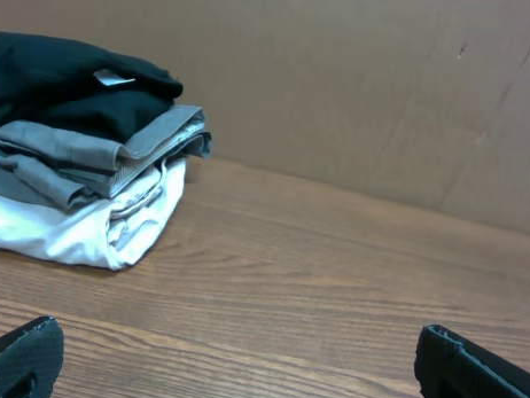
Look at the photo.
What forward distance along the gripper's pointing direction separates the fingertips from the dark fabric @ (x=17, y=76), in cm?
=> 24.7
How much should the claw move across and up or down to aim at the dark fabric @ (x=17, y=76), in cm? Count right and up as positive.
=> [-18.4, 3.6]
